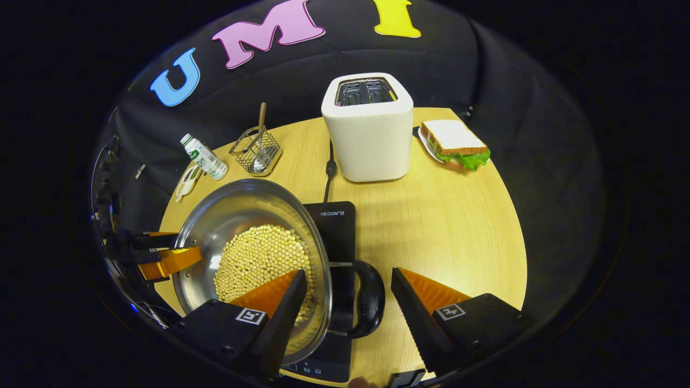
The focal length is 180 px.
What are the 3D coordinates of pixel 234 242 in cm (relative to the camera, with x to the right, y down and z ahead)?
(-17.6, 7.8, 22.4)

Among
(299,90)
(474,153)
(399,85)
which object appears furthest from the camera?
(299,90)

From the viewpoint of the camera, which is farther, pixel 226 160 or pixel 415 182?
pixel 226 160

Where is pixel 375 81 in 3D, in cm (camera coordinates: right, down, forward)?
(5.4, -24.7, 24.9)

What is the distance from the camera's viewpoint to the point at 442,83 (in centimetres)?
45.0

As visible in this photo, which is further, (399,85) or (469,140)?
(469,140)

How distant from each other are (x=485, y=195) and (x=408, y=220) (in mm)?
162

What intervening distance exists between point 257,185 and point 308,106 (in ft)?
1.76

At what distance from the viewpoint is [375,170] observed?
10.92 inches

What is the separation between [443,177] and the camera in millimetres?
284

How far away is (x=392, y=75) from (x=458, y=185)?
503mm

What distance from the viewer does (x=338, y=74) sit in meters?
0.45

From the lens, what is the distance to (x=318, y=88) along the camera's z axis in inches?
19.79

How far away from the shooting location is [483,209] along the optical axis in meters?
0.23

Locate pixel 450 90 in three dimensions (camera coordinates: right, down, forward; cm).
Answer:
(42.3, -49.8, 47.4)

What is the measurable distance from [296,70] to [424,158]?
0.53 meters

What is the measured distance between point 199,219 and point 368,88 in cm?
38.1

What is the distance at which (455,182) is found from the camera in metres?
0.27

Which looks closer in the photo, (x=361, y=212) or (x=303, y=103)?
(x=361, y=212)

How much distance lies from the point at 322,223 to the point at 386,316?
0.18 m

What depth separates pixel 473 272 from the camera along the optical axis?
185mm

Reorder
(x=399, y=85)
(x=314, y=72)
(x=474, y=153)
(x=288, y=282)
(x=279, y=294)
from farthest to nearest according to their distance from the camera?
1. (x=314, y=72)
2. (x=474, y=153)
3. (x=399, y=85)
4. (x=288, y=282)
5. (x=279, y=294)

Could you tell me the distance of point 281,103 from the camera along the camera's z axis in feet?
1.77
